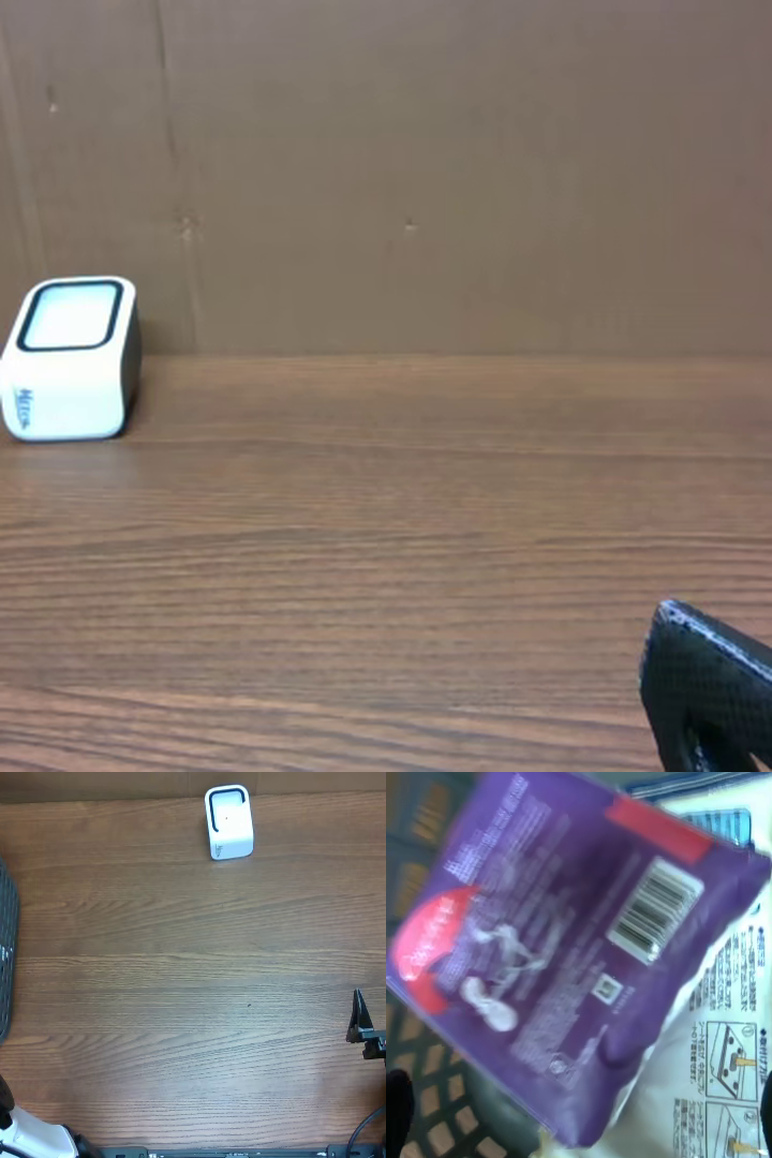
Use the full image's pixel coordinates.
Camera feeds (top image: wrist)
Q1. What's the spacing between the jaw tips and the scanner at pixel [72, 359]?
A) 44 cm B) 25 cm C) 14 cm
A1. A

